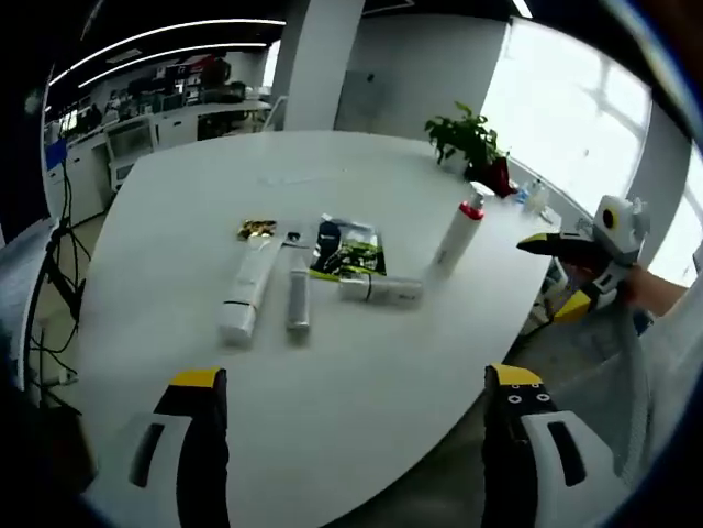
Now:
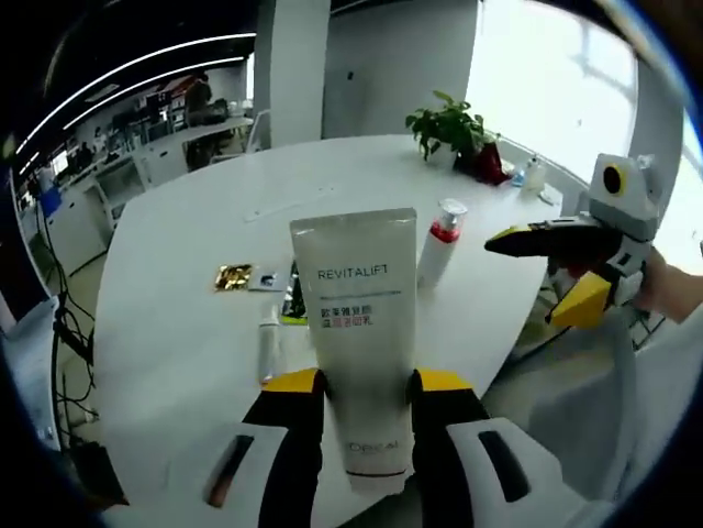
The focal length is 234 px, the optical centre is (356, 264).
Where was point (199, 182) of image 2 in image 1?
[215, 148]
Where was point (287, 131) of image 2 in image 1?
[301, 120]
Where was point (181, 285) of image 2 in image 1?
[197, 232]
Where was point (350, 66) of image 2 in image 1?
[372, 68]
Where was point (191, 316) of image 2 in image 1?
[207, 261]
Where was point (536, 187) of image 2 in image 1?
[538, 206]
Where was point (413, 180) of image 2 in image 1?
[427, 179]
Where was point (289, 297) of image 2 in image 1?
[317, 254]
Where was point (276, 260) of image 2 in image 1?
[300, 221]
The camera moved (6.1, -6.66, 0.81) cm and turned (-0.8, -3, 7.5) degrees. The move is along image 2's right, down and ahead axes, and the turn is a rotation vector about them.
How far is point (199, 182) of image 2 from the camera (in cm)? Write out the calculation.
Match in image 1: (215, 148)
Lens distortion: too large to triangulate
Estimated depth ≈ 70.3 cm
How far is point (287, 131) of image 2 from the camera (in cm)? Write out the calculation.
Match in image 1: (301, 120)
Lens distortion: too large to triangulate
Estimated depth ≈ 247.6 cm
